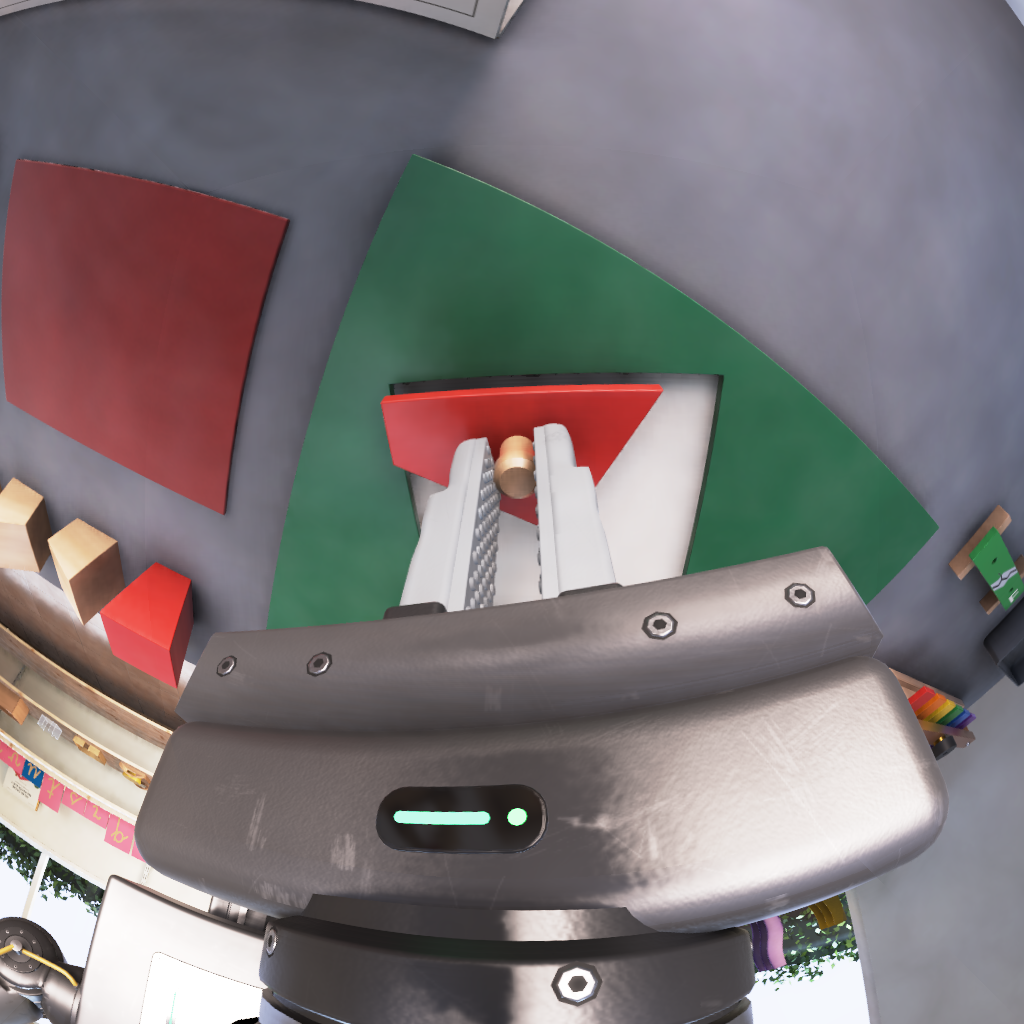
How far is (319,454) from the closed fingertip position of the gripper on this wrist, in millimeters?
82

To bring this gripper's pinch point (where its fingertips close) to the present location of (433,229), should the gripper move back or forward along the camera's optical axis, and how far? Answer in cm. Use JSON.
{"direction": "back", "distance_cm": 2.5}

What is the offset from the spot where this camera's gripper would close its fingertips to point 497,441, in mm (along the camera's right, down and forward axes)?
(-6, -6, 5)

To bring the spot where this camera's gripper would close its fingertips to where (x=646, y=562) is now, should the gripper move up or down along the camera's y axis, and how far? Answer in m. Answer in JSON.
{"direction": "down", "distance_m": 0.041}

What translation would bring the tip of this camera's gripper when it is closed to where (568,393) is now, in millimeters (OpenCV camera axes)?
(17, -21, -5)

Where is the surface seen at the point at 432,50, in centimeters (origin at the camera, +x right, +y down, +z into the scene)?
(-2.7, -15.5, 10.1)

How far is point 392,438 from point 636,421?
0.083 meters

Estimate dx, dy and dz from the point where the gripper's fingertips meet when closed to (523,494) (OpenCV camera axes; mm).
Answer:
(2, 12, -6)

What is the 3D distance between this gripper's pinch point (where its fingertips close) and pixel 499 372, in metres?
0.031

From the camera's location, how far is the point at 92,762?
162.9cm

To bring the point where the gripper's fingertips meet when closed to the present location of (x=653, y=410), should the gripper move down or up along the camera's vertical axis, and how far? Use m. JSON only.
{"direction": "up", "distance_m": 0.021}

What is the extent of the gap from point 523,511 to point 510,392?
0.154ft

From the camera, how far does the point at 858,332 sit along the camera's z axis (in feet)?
0.500

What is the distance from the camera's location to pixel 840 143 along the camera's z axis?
0.352 ft

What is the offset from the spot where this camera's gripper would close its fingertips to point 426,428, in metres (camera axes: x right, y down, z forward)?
(-0.030, -0.011, 0.003)

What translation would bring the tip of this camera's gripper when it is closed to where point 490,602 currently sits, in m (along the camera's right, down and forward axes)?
(-0.007, 0.039, -0.040)

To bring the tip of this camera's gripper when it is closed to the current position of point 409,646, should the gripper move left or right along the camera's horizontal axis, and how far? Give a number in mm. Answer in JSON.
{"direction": "left", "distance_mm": 16}

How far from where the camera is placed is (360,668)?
0.063m

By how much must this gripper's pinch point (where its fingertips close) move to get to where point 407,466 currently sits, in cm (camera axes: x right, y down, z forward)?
(-3.9, 0.1, 1.1)

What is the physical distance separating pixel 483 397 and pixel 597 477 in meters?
0.050
